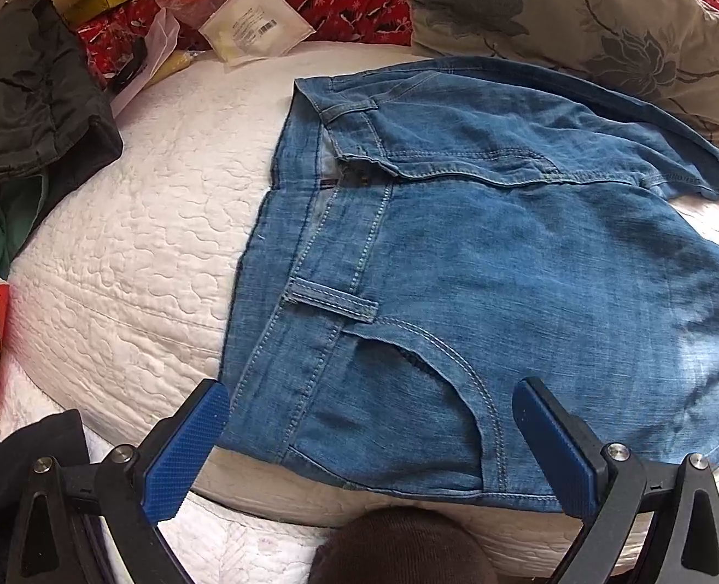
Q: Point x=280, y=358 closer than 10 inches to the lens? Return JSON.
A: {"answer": true}
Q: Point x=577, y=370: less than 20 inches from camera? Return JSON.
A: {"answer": true}
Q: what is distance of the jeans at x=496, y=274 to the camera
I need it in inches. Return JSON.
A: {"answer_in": 7.0}
